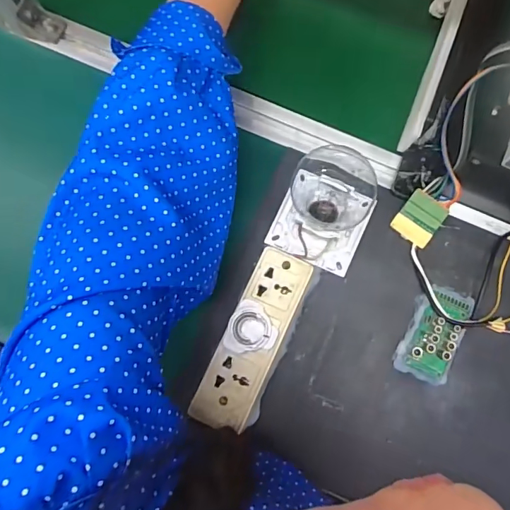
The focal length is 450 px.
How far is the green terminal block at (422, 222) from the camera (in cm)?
45.4
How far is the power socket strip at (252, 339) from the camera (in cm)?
42.6
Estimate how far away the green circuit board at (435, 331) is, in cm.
43.4
